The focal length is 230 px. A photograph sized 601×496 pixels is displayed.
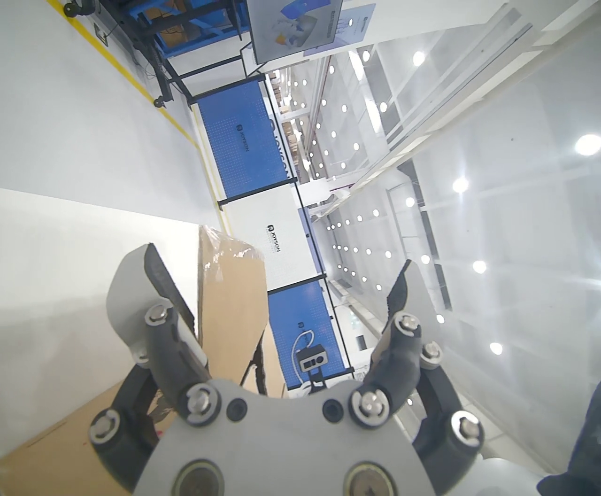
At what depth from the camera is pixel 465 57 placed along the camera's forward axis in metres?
3.10

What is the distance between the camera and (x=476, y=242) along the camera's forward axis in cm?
397.0

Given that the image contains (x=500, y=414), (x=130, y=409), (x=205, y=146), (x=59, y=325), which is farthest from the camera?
(x=500, y=414)

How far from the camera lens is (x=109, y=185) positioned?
1.19 m

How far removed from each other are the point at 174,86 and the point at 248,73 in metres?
0.96

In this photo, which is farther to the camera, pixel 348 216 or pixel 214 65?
pixel 348 216

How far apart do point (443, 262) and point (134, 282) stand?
5740 millimetres

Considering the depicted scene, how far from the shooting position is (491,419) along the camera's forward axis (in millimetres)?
4012

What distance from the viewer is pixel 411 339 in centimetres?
7.5

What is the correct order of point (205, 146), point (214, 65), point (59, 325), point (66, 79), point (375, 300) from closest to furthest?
point (59, 325) < point (66, 79) < point (214, 65) < point (205, 146) < point (375, 300)

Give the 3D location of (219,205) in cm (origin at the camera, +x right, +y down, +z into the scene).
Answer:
(-92.7, -63.5, 303.6)

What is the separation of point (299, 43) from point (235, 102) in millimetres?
1269

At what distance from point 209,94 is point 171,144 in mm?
1381

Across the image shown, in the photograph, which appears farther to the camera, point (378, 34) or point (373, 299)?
point (373, 299)

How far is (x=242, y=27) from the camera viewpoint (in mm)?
2023

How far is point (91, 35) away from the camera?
1335 mm

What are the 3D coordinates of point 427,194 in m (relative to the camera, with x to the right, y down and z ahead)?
(2.993, -1.216, 4.682)

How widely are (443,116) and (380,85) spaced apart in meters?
1.75

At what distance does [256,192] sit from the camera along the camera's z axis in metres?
3.00

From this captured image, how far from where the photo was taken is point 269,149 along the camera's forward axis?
2982mm

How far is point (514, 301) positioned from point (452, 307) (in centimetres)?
122.7

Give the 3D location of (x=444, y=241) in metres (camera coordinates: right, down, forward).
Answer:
(3.262, -0.222, 4.561)
